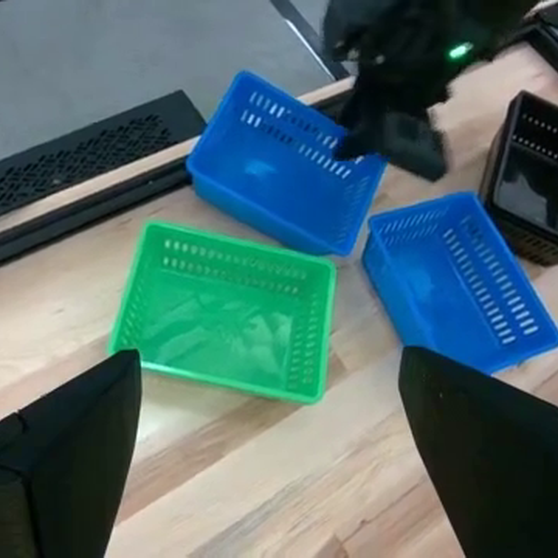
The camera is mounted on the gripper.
estimated width of the blue basket at [270, 177] - 0.164 meters
depth order the green basket at [228, 299] vs the black basket at [552, 168] - farther - the black basket
the blue basket at [270, 177] z-depth - 0.489 meters
